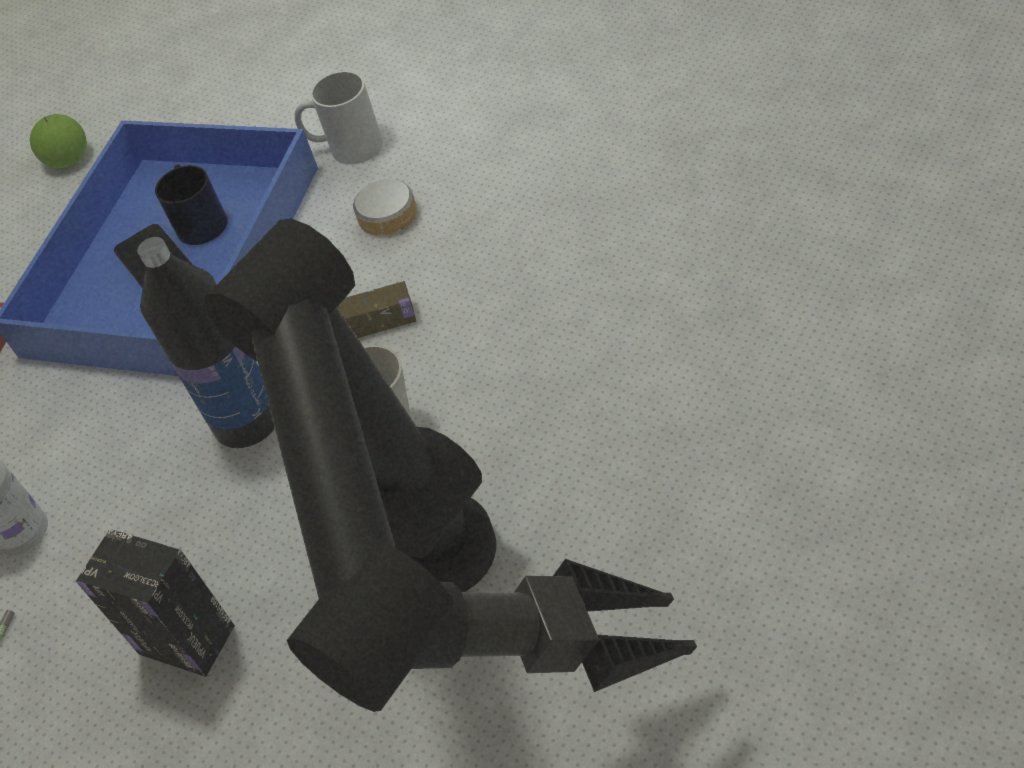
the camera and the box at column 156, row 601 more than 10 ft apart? No
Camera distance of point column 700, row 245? 5.5 ft
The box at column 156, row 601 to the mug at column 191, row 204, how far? 2.2 ft
